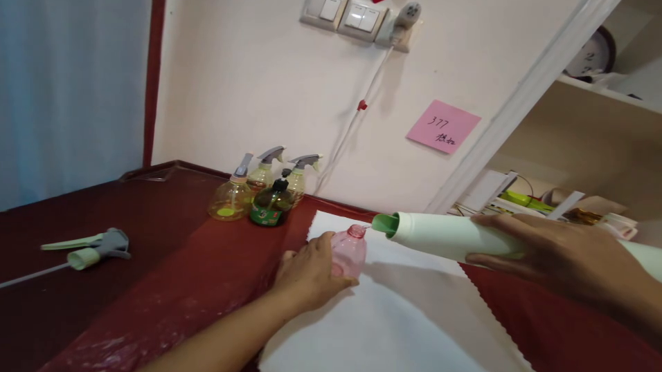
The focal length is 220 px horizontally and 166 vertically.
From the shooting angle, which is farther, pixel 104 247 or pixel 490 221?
pixel 104 247

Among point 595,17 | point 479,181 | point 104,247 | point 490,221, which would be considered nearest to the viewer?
point 490,221

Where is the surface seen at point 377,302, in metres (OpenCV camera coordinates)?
(0.076, 0.245, 0.384)

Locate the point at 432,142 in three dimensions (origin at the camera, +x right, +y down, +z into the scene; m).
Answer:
(0.268, -0.155, 0.552)

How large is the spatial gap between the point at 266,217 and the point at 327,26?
556 mm

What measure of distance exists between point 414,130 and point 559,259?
0.44 meters

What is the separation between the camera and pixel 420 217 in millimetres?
318

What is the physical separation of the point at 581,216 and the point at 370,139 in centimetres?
112.5

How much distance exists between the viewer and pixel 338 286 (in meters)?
0.33

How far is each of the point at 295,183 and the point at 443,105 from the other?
0.45 m

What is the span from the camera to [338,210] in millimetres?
628

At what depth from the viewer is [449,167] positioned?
59.0 cm

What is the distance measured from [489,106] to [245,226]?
2.241 ft

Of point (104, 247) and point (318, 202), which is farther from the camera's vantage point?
point (318, 202)

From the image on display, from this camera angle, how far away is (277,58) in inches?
18.60

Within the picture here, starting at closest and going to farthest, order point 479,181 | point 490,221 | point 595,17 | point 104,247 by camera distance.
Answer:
point 490,221 < point 104,247 < point 595,17 < point 479,181

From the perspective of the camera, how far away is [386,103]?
1.661 feet

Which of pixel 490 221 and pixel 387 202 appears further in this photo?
pixel 387 202

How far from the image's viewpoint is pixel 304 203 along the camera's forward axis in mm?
601

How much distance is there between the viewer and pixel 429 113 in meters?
0.52

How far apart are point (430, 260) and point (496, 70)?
603mm

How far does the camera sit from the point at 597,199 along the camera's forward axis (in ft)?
3.12

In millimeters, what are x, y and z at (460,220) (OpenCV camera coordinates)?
(163, 56, 277)
